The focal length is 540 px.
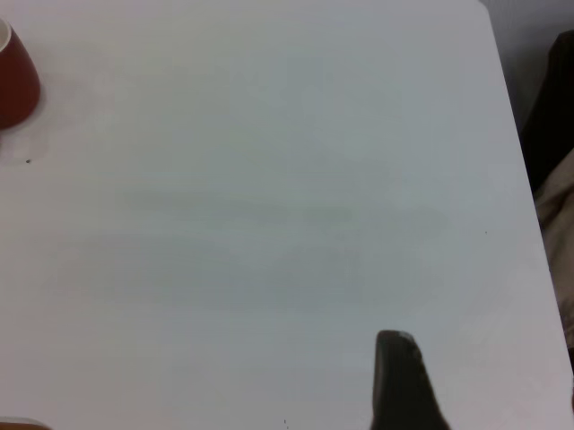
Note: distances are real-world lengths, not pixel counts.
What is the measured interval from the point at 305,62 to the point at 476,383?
15.28 inches

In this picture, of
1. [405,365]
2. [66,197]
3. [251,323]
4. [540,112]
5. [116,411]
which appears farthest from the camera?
[540,112]

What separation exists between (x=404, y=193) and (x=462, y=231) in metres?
0.067

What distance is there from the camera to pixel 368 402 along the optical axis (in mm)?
453

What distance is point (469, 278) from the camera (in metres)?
0.515

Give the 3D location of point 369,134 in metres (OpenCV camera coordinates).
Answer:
(0.094, -0.092, 0.589)

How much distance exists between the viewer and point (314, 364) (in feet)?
1.524

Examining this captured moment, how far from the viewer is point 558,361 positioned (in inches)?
18.99

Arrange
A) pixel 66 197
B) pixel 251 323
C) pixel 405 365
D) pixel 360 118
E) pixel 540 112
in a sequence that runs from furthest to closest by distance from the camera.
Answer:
pixel 540 112 → pixel 360 118 → pixel 66 197 → pixel 251 323 → pixel 405 365

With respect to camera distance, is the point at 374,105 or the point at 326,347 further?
the point at 374,105

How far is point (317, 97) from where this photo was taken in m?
0.609

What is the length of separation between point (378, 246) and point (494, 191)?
0.143 m

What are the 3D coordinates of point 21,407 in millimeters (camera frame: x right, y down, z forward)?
(-204, 147, 431)

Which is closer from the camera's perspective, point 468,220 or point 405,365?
point 405,365

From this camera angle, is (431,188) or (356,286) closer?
(356,286)

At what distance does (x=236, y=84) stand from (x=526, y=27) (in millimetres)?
477

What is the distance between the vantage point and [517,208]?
0.557 meters

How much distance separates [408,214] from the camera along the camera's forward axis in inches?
21.40

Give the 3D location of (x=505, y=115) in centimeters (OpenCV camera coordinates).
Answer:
(25.0, -11.7, 61.6)

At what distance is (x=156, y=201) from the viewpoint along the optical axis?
529mm

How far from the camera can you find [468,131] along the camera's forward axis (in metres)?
0.601

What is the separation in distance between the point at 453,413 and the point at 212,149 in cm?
33.5

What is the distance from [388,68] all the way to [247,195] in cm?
24.0
